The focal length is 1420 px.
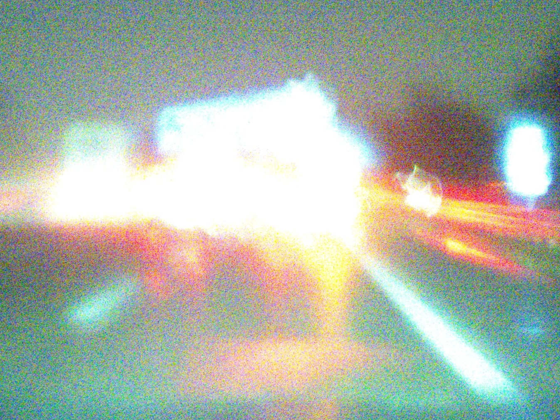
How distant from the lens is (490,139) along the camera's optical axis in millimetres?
39068

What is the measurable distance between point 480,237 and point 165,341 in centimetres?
2603

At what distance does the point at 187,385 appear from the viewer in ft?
35.2

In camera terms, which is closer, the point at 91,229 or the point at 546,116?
the point at 546,116

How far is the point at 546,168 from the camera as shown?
1529 inches

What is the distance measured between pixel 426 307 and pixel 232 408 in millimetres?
7938

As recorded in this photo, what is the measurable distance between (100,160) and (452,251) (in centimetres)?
2265

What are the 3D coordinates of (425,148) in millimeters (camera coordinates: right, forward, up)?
(4032, 39261, 1685)

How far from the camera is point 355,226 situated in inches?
1347

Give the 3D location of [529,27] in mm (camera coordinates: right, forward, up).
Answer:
(6774, 38608, 4927)

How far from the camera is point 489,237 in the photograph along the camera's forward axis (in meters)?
39.1

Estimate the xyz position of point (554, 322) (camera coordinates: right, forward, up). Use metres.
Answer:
(7.49, 38.74, -3.05)

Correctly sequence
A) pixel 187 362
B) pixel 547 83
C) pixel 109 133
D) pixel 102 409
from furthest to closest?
1. pixel 109 133
2. pixel 547 83
3. pixel 187 362
4. pixel 102 409

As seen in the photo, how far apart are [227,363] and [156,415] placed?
8.06 ft

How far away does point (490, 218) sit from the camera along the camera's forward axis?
39049 mm

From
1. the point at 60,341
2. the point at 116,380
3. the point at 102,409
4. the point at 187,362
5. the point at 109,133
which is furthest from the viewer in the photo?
the point at 109,133

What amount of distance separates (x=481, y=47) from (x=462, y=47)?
512 millimetres

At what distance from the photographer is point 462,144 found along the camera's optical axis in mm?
39158

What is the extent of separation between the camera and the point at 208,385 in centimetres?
1075

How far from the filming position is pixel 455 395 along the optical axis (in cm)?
1032

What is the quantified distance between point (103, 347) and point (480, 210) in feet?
88.4

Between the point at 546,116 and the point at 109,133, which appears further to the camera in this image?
the point at 109,133

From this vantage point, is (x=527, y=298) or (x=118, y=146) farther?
(x=118, y=146)
